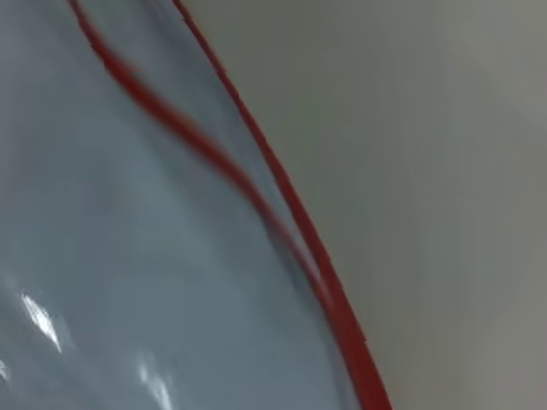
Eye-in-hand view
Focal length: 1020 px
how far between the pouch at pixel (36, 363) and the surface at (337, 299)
My estimate is 10.9 cm.

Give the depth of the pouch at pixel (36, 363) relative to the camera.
It's about 35.6 cm away.

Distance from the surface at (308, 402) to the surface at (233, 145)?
It's about 9.9 cm.

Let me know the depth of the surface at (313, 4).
It's roughly 39.9 cm from the lens.

